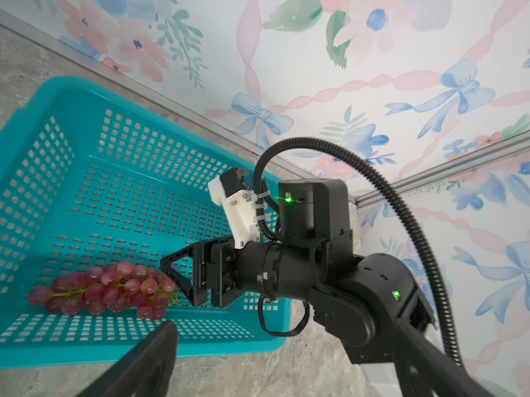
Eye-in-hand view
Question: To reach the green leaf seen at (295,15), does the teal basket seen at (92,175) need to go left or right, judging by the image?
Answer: right

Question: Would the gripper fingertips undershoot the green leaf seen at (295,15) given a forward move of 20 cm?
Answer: yes

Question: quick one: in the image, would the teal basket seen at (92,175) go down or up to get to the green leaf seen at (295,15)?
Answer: up

